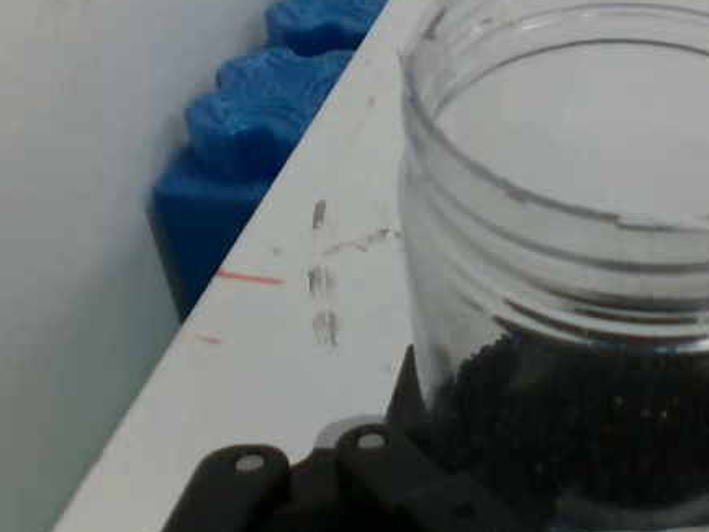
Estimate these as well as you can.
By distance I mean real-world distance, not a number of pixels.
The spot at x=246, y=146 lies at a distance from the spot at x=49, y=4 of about fourteen centimetres.
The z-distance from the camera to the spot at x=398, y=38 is sixty-one centimetres.
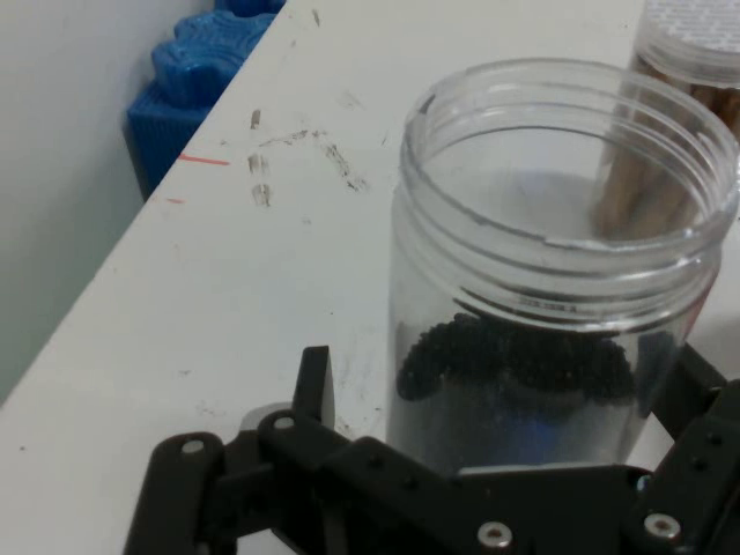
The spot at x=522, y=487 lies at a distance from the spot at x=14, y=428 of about twenty-five centimetres.
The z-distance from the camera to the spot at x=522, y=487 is eleven centimetres.
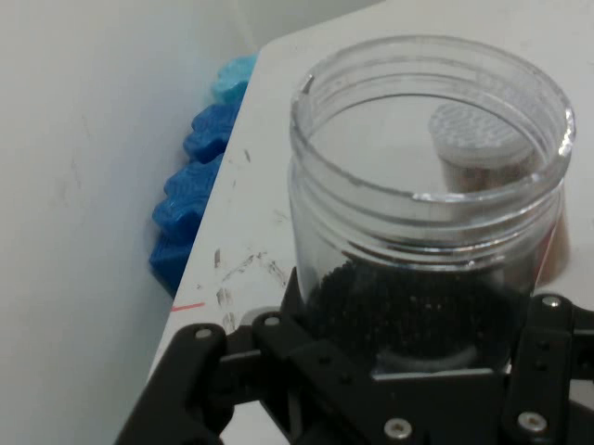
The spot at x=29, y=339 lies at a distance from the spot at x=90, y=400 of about nine centimetres.
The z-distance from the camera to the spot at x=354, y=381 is eleven centimetres.
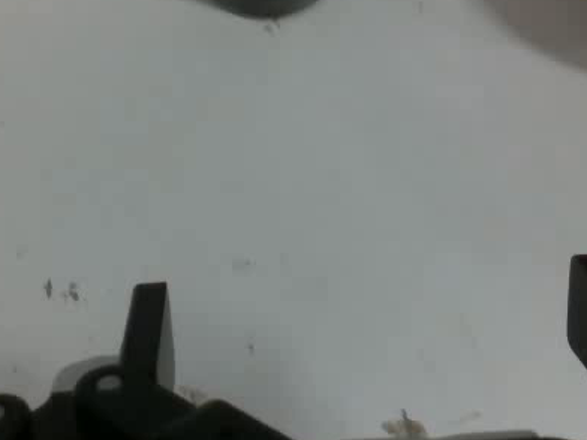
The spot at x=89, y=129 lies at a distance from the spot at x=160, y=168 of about three centimetres.
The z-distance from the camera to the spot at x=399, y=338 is thirty-four centimetres.
